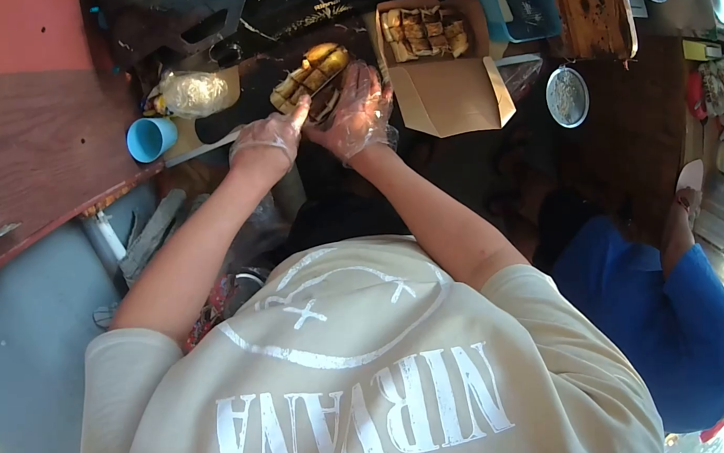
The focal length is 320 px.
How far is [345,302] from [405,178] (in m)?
0.216

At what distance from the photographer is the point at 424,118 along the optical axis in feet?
1.410

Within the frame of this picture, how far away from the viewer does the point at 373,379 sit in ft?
0.662

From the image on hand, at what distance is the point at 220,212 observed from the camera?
0.369 metres

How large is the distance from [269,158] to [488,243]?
29.6 centimetres

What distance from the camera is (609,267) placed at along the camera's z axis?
65.0cm

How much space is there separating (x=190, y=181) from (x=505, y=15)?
79.7 cm

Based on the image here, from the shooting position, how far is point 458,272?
37.3 cm

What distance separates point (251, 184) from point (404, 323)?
261mm

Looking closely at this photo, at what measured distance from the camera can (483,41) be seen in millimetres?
461

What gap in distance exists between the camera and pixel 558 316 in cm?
24.2

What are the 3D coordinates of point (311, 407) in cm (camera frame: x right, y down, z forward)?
(-3.3, 12.5, 19.6)

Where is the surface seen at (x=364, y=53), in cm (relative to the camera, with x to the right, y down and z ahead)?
(0.6, -29.2, 49.4)

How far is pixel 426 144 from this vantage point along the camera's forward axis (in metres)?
1.225

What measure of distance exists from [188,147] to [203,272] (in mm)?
305

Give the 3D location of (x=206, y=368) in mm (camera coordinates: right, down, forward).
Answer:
(-118, 112, 212)

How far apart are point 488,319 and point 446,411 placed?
0.078 metres

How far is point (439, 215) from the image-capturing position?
1.285 ft
